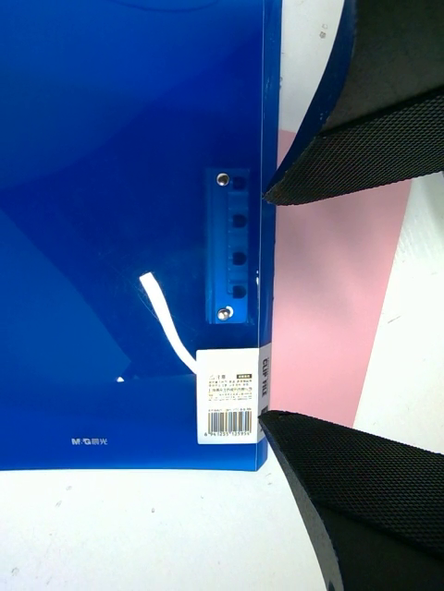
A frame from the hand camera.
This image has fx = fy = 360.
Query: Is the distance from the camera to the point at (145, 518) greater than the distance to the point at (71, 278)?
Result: yes
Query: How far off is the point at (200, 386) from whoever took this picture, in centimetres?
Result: 24.7 cm
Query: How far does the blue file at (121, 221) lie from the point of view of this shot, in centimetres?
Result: 23.0 cm
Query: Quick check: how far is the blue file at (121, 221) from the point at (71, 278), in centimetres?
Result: 5.0 cm
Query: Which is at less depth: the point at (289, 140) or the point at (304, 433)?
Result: the point at (304, 433)
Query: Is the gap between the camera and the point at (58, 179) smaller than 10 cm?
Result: no
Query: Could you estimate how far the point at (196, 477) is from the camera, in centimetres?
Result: 27.4 cm
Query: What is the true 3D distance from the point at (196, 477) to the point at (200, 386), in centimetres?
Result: 8.1 cm
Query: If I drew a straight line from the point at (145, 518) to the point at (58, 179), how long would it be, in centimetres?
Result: 25.4 cm
